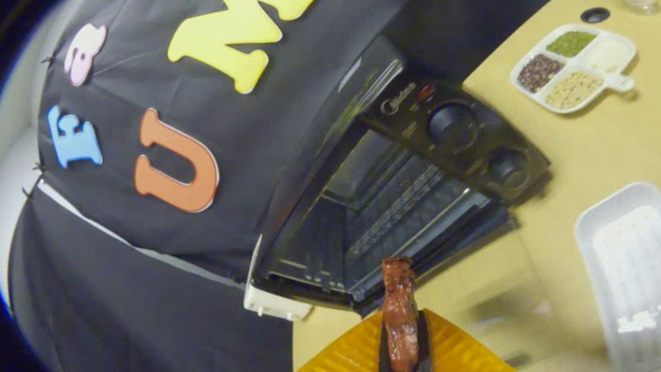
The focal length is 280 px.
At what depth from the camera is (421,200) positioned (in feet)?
1.134

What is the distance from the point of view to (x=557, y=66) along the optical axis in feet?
0.802

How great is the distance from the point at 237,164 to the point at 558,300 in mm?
725

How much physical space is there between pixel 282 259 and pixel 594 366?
373 millimetres

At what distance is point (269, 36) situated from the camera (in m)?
0.537

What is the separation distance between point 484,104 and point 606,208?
0.139 m

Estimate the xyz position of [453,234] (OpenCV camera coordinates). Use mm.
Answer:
(130, 59, 278)

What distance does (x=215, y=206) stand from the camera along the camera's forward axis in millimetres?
787

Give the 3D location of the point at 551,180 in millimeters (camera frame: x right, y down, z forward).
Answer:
(226, -10, 229)

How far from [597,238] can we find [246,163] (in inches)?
28.35

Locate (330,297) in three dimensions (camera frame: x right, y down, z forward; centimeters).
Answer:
(-0.6, 17.0, 35.5)

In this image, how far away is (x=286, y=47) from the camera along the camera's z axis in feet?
1.801

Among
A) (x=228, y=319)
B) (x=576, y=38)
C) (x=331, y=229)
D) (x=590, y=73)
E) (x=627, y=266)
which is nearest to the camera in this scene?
(x=627, y=266)

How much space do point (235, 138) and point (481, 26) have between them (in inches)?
25.40

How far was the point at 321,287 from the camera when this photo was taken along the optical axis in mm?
357

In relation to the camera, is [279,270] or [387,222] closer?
[279,270]

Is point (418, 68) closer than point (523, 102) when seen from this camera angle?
Yes

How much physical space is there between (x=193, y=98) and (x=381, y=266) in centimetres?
63.1

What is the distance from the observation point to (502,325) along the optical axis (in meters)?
0.201

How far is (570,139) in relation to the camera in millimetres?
220

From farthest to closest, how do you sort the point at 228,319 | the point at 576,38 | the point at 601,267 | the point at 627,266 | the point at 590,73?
the point at 228,319 > the point at 576,38 > the point at 590,73 > the point at 601,267 > the point at 627,266

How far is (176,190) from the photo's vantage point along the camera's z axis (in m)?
0.767

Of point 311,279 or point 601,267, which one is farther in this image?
point 311,279
